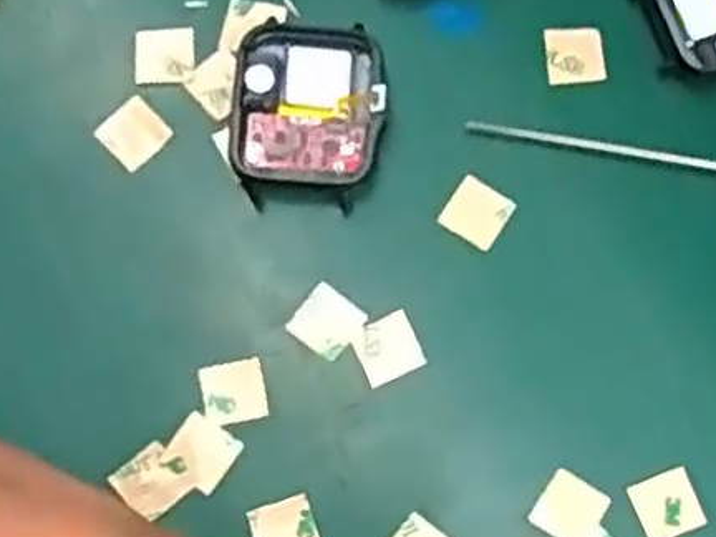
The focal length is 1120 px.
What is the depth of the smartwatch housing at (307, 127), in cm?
28.9
